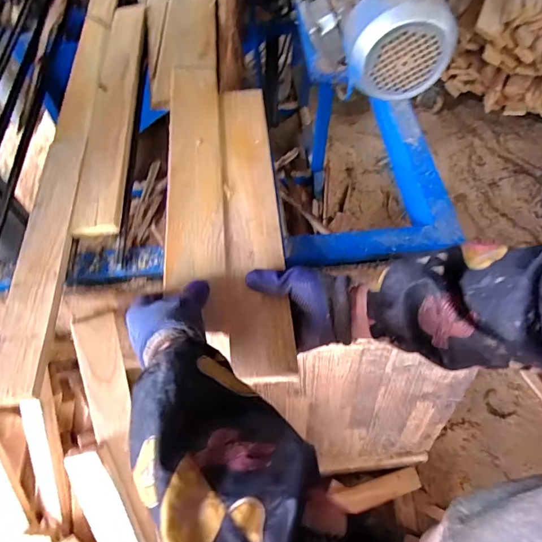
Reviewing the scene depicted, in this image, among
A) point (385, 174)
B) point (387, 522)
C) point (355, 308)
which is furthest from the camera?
point (385, 174)

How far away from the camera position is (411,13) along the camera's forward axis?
0.520m

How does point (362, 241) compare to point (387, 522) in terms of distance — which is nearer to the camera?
point (362, 241)

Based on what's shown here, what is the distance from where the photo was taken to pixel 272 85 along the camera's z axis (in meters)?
1.713

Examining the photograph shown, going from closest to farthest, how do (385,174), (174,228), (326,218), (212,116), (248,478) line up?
1. (248,478)
2. (174,228)
3. (212,116)
4. (326,218)
5. (385,174)

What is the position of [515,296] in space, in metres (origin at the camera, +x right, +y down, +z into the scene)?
(0.202, 0.021, 0.346)

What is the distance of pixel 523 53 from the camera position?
1533mm

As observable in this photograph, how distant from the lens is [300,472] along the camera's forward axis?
23.8 cm

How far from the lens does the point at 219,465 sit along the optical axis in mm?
255

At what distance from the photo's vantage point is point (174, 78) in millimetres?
693

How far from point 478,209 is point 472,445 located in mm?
887

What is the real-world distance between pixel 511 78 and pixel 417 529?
1.588m

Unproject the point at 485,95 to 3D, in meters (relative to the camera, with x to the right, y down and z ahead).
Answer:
(0.853, -0.697, 1.652)

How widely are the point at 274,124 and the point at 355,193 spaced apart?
0.454m

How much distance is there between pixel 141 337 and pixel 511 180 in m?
1.755

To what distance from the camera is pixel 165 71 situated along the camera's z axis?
2.285 feet

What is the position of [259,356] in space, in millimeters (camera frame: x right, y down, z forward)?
(-12, 92, 453)

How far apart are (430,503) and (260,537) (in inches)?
43.29

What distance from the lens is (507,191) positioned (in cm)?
166.4

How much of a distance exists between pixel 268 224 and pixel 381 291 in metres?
0.191

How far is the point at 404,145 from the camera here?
0.661m

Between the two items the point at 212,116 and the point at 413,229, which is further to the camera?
the point at 212,116

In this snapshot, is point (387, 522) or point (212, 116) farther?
point (387, 522)
